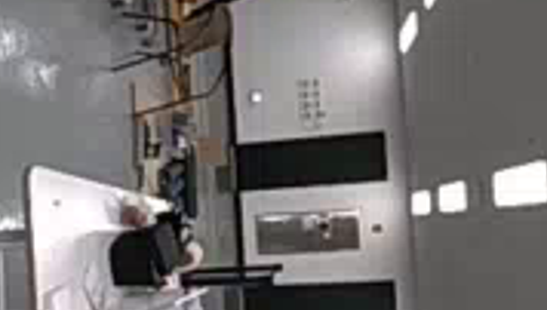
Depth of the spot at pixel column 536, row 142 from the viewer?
Looking through the camera, the spot at pixel column 536, row 142 is about 513 centimetres away.
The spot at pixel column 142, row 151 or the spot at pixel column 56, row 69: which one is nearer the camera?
Of the spot at pixel column 142, row 151 and the spot at pixel column 56, row 69, nearest the camera position is the spot at pixel column 56, row 69.
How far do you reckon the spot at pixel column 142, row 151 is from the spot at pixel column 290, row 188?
The real-world distance between the spot at pixel column 142, row 151 and the spot at pixel column 290, row 188 is approximately 505 centimetres.
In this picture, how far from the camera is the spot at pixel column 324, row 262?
The image puts the spot at pixel column 324, row 262 at a depth of 968 centimetres.
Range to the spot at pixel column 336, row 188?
The spot at pixel column 336, row 188 lies at roughly 965 centimetres from the camera.
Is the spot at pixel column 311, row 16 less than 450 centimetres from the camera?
Nope
